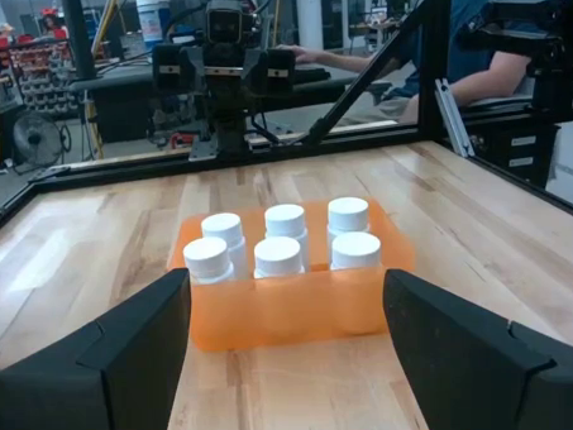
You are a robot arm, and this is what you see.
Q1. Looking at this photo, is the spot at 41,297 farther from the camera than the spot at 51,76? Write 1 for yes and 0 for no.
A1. 0

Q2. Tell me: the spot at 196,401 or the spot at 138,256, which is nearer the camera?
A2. The spot at 196,401.

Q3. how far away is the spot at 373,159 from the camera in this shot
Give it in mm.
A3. Around 732 mm.

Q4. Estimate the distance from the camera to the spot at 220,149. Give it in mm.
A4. Around 762 mm.

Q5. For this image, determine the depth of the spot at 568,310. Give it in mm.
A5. Around 353 mm.

